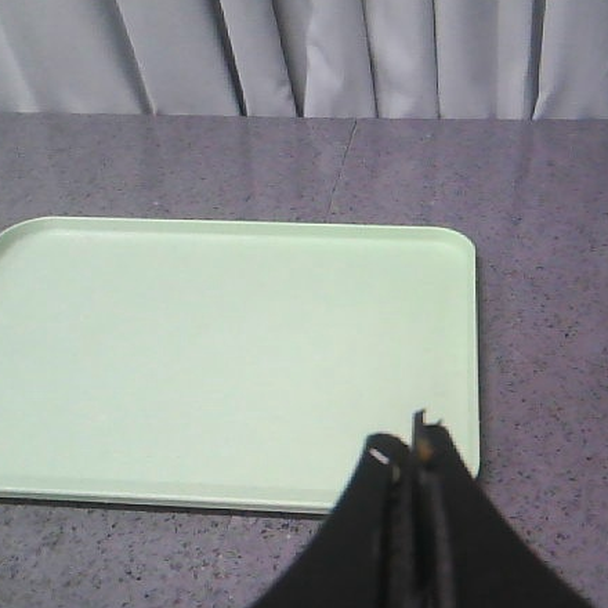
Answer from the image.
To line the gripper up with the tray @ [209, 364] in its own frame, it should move 12.3 cm left and 12.0 cm down.
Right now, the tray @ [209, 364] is 33.5 cm from the gripper tips.
